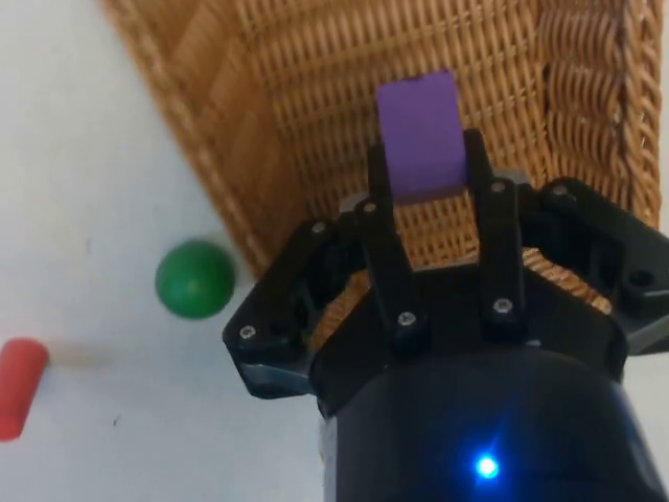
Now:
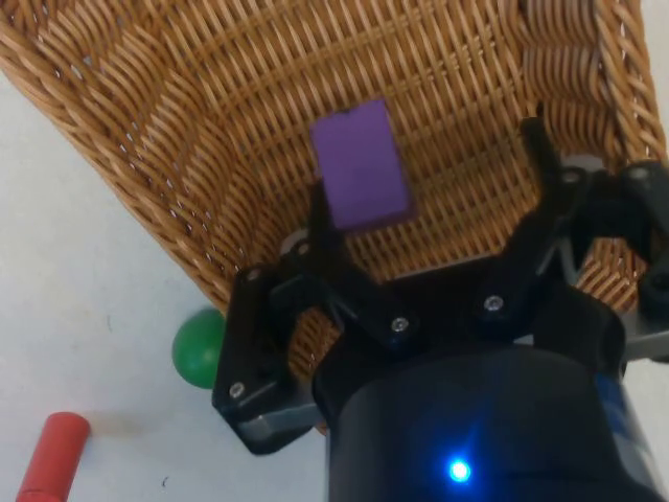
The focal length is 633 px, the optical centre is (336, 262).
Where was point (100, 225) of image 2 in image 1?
[101, 141]
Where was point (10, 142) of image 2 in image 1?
[24, 41]
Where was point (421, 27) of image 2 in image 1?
out of view
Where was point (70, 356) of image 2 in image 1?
[43, 277]
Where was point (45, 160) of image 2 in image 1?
[57, 65]
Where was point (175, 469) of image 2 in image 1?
[129, 407]
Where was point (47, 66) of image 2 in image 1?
out of view
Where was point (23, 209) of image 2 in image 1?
[23, 114]
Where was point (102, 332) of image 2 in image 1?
[82, 255]
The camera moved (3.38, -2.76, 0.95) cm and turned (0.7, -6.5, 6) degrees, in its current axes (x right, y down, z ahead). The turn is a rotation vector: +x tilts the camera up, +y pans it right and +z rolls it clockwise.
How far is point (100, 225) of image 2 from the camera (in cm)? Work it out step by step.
Match in image 1: (101, 141)
Lens distortion: small
Corrected for the turn = (101, 141) rotated by (-0.7, 6.5, -6) degrees = (170, 174)
Disparity in x = 170 - 100 = 70 px
Pixels from centre = 170 - 336 = -166 px
Depth = (focal length · move right - pixels from centre · move ahead) / disparity = (633 · 3.38 - (-166) · 0.95) / 70 = (2139.54 - (-157.7)) / 70 = 2297.24 / 70 = 32.8 cm
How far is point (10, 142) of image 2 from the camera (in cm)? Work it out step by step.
Match in image 1: (24, 41)
Lens distortion: small
Corrected for the turn = (24, 41) rotated by (-0.7, 6.5, -6) degrees = (90, 89)
Disparity in x = 90 - 10 = 80 px
Pixels from centre = 90 - 336 = -246 px
Depth = (focal length · move right - pixels from centre · move ahead) / disparity = (633 · 3.38 - (-246) · 0.95) / 80 = (2139.54 - (-233.7)) / 80 = 2373.24 / 80 = 29.7 cm
